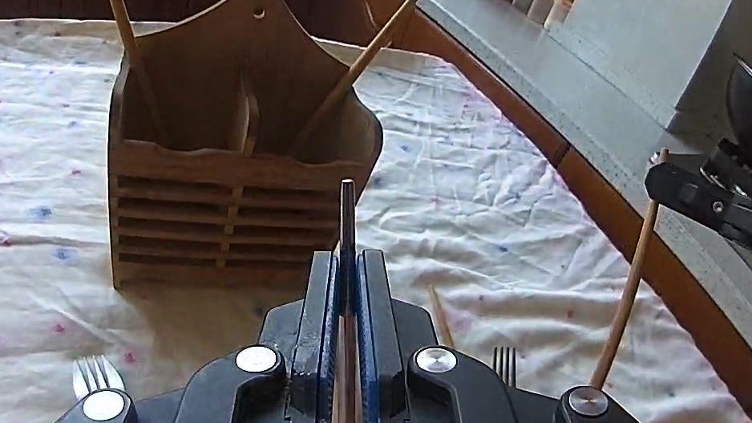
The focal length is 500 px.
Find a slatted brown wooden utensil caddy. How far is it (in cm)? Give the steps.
Pixel: (212, 205)
Edges: (109, 137), (382, 133)
Size in pixels = sqrt((382 - 109)^2 + (137 - 133)^2) = 273 px
Real size: about 14.5 cm
Distance from the camera = focal length * real size / size in pixels = 500 * 14.5 / 273 = 26.6 cm
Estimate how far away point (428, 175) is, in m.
0.50
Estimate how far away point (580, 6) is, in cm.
97.4
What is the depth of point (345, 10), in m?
1.24
